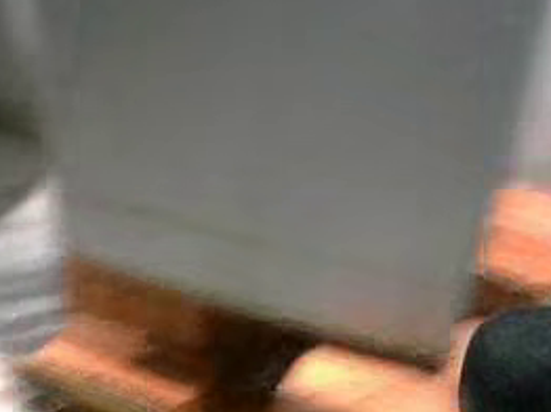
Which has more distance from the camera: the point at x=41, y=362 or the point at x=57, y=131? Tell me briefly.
The point at x=41, y=362 is further.
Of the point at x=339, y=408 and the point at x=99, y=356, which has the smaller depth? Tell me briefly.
That would be the point at x=339, y=408.
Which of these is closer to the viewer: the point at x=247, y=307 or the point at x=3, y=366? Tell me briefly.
The nearer one is the point at x=247, y=307.
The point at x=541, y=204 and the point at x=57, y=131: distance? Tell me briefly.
Roughly 22.9 inches.
